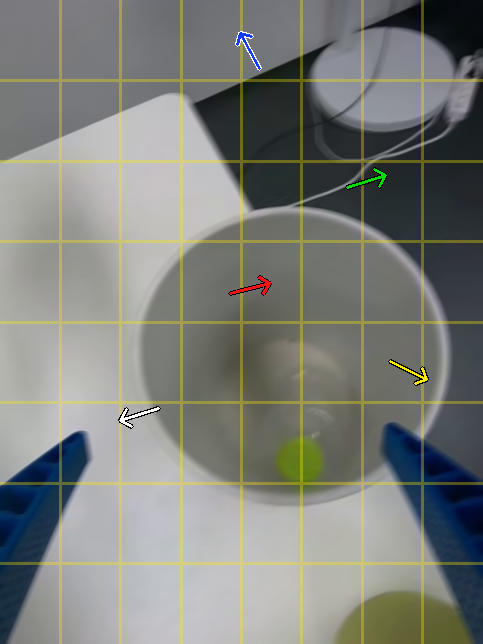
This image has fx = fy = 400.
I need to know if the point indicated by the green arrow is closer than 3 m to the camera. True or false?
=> true
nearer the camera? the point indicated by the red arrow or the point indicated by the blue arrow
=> the point indicated by the red arrow
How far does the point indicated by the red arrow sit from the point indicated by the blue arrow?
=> ~1.646 m
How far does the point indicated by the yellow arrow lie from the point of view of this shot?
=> ~0.255 m
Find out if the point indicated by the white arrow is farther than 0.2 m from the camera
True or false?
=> true
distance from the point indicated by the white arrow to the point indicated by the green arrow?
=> ~1.401 m
